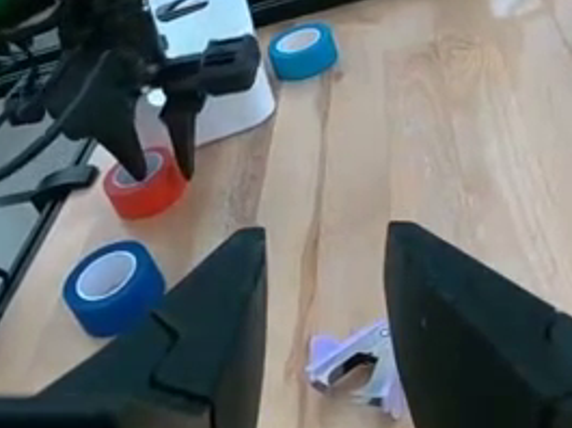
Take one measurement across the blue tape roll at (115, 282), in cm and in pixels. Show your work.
Real span ≈ 5.6 cm
Edges: (76, 314), (153, 263)
Apparent span = √((153 - 76)² + (314 - 263)²) = 92 px
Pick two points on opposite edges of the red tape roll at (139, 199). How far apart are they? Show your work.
Real span ≈ 5.7 cm
Edges: (110, 202), (178, 169)
Apparent span = √((178 - 110)² + (202 - 169)²) = 76 px
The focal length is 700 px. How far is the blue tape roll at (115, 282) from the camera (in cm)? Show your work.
Distance from the camera = focal length · real span / apparent span = 700 · 5.6 / 92 = 42.6 cm
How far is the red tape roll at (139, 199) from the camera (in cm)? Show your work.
Distance from the camera = focal length · real span / apparent span = 700 · 5.7 / 76 = 52.5 cm
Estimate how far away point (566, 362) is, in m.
0.063
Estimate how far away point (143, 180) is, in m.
0.526
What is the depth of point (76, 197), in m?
0.594
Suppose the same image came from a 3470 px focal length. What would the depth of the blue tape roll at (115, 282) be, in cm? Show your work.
Distance from the camera = focal length · real span / apparent span = 3470 · 5.6 / 92 = 211.2 cm
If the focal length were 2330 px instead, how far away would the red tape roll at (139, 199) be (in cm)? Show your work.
Distance from the camera = focal length · real span / apparent span = 2330 · 5.7 / 76 = 174.8 cm
